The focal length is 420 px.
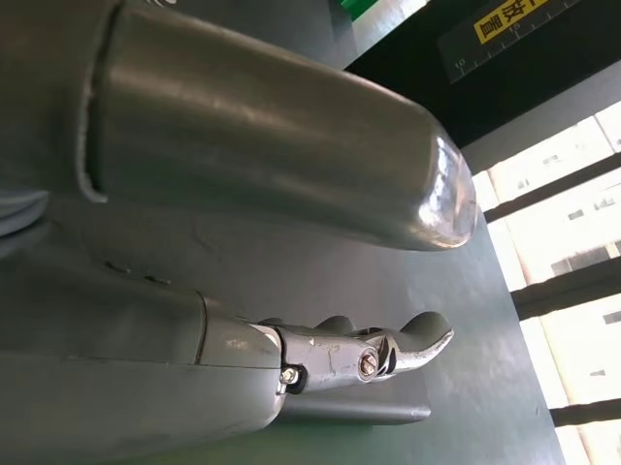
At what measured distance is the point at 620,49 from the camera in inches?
7.36

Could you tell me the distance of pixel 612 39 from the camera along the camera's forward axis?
7.52 inches

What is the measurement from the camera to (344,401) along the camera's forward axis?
18.2cm

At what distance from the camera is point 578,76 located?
0.644 ft

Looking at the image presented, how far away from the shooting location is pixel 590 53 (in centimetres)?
19.6

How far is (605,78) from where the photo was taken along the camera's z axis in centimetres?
19.4

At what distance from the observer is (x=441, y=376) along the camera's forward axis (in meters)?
0.30

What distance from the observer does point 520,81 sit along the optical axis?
216 mm
